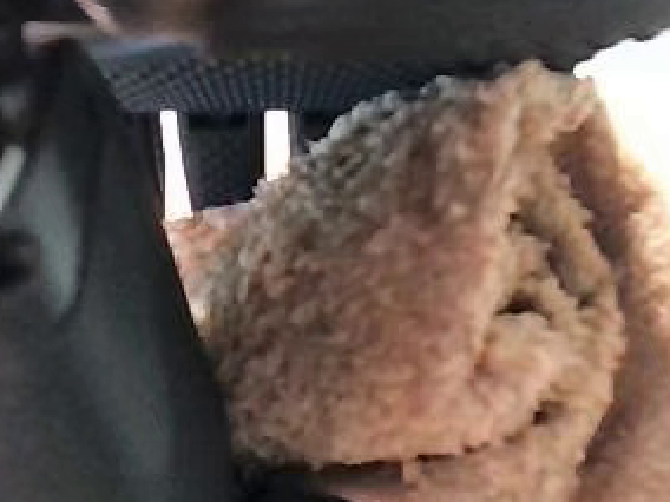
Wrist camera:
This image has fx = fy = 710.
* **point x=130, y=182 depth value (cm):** 6.3
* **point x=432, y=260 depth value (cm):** 7.5
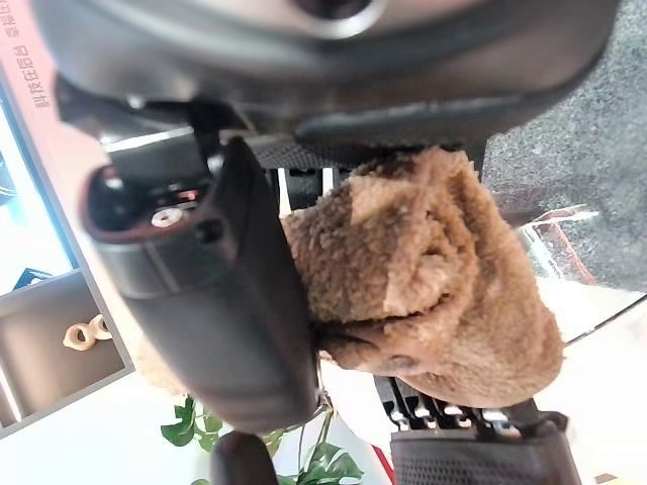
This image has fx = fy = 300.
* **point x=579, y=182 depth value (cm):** 48.0
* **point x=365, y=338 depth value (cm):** 8.5
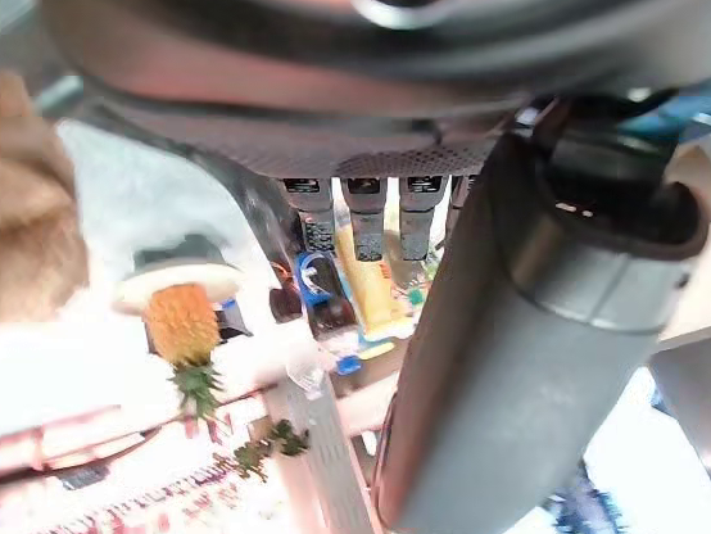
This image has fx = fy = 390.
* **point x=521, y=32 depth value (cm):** 4.6
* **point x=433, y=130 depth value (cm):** 6.3
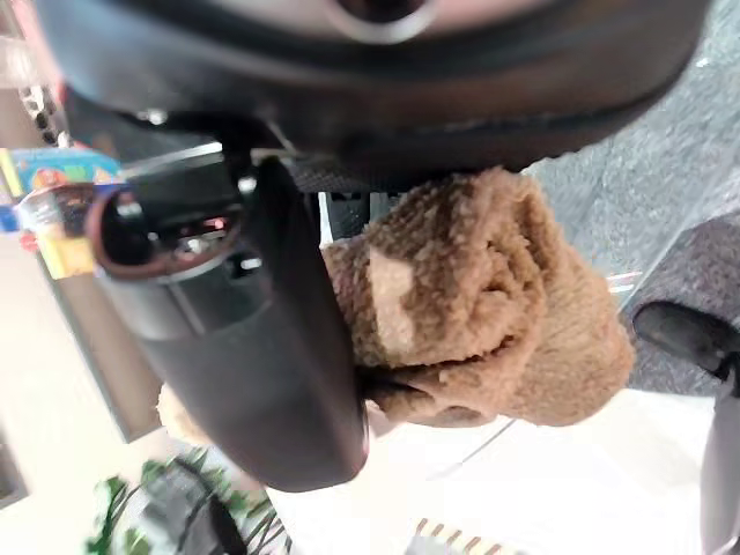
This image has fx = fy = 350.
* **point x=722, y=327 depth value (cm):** 48.3
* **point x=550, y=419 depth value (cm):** 9.8
